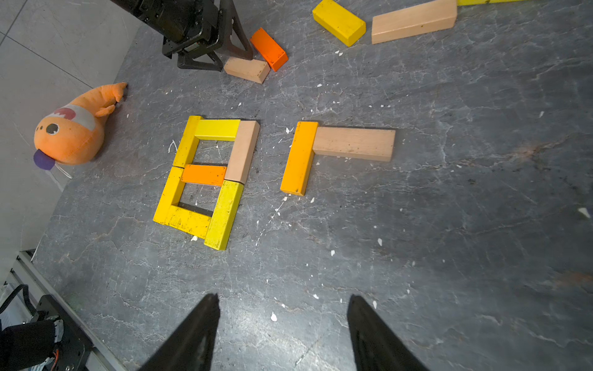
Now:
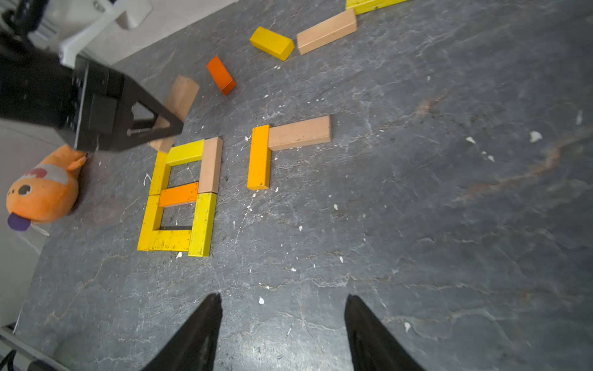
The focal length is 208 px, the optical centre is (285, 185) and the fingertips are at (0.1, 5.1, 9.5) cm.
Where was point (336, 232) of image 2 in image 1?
[374, 271]
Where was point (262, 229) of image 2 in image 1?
[288, 240]
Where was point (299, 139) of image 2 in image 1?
[351, 150]
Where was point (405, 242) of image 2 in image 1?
[461, 312]
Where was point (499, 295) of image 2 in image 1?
out of view
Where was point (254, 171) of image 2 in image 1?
[291, 172]
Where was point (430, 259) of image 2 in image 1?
[489, 343]
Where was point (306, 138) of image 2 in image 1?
[361, 151]
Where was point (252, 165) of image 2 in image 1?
[290, 165]
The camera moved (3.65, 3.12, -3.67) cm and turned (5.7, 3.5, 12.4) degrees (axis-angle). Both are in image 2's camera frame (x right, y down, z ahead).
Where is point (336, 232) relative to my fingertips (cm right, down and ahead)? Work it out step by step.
Match in image 1: (374, 271)
Lens distortion: small
With the camera's turn undone = (374, 271) rotated by (-5.7, -3.5, -12.4) degrees = (381, 273)
Parallax in x = 381 − 336 = 45 px
Pixels from centre = 381 − 285 = 96 px
Depth = (focal length × move right − pixels from centre × move ahead) ÷ parallax = (208 × 3.65 − 96 × (-3.67)) ÷ 45 = (759.2 − (-352.32)) ÷ 45 = 1111.52 ÷ 45 = 24.7 cm
Right of the camera ≈ 6.0 cm
Down from the camera ≈ 5.2 cm
Offset = (right, down, depth) − fingertips = (6.0, 5.2, 24.7) − (0.1, 5.1, 9.5) = (5.9, 0.1, 15.2) cm
Would closing now pinch that exact spot? no
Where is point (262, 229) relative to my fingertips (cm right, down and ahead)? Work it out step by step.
Match in image 1: (288, 240)
Lens distortion: small
With the camera's turn undone = (288, 240) rotated by (-5.7, -3.5, -12.4) degrees = (290, 262)
Parallax in y = 262 − 229 = 33 px
Pixels from centre = 262 − 185 = 77 px
Depth = (focal length × move down − pixels from centre × move ahead) ÷ parallax = (208 × 3.12 − 77 × (-3.67)) ÷ 33 = (648.96 − (-282.59)) ÷ 33 = 931.55 ÷ 33 = 28.2 cm
Right of the camera ≈ -3.1 cm
Down from the camera ≈ 5.5 cm
Offset = (right, down, depth) − fingertips = (-3.1, 5.5, 28.2) − (0.1, 5.1, 9.5) = (-3.2, 0.4, 18.7) cm
Would closing now pinch that exact spot? no
